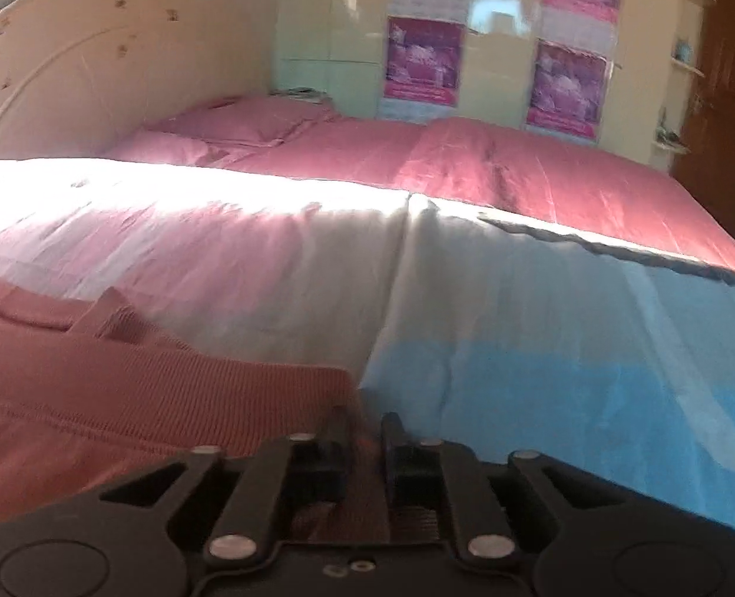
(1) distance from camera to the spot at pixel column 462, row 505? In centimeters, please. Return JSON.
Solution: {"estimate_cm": 6.8}
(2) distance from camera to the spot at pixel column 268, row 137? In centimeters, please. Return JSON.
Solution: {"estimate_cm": 143.7}
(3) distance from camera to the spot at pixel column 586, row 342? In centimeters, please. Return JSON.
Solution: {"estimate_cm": 21.6}
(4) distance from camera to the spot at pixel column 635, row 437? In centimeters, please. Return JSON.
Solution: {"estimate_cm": 16.5}
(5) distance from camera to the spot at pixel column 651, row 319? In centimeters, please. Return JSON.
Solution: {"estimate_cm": 23.4}
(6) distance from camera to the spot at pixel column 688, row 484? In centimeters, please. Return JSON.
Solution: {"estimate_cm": 14.2}
